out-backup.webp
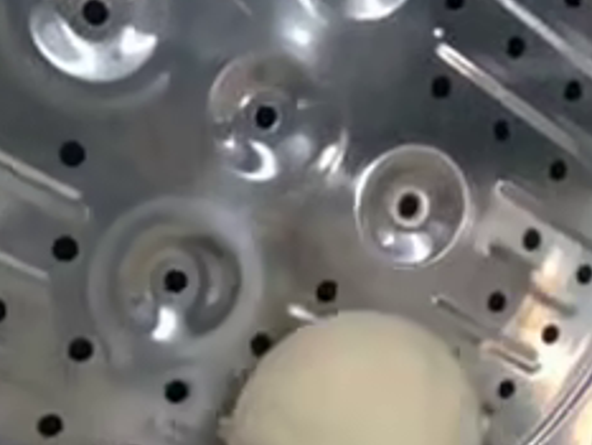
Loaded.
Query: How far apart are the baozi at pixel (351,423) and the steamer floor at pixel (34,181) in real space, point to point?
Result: 106 millimetres
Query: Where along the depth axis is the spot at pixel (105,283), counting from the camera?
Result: 231 millimetres
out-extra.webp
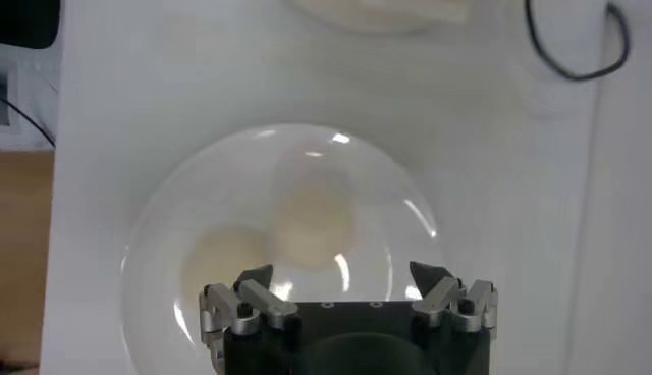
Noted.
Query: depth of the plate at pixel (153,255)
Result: 301 millimetres
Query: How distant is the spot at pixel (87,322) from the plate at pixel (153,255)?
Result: 83 millimetres
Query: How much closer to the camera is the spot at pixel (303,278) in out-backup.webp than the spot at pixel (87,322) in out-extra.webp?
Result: 50 millimetres
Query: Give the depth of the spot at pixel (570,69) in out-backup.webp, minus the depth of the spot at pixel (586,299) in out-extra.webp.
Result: -172 millimetres
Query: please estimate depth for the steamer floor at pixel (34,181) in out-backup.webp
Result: 221 millimetres
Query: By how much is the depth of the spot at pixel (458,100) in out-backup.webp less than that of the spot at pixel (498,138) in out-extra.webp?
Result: 138 millimetres
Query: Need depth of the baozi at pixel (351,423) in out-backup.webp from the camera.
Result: 228 millimetres
